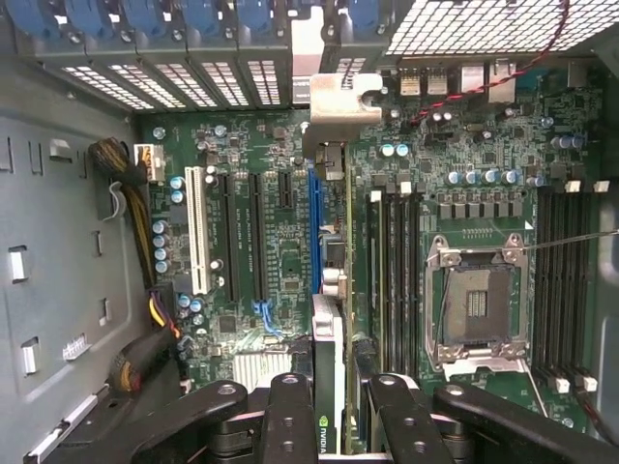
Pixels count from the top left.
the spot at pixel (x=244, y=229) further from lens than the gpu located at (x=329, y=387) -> yes
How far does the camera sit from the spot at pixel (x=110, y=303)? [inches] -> 8.6 in
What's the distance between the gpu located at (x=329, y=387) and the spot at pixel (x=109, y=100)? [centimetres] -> 19.2 cm
